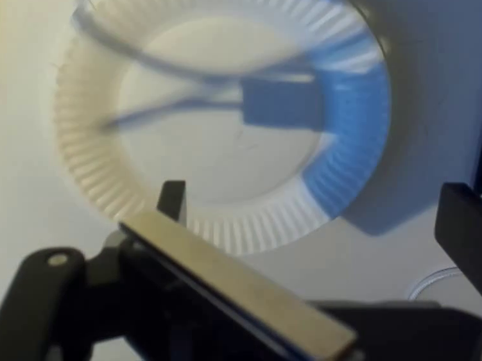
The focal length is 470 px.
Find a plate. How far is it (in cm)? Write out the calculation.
Pixel: (224, 87)
Endpoints: (64, 49), (384, 142)
Span in pixels = √((384 - 64)² + (142 - 49)²) = 333 px
Physical span ≈ 21.5 cm
Depth = focal length × physical span / span in pixels = 470 × 21.5 / 333 = 30.3 cm
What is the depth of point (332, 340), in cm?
7.3
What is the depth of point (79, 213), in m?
0.352
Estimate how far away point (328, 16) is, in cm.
28.1
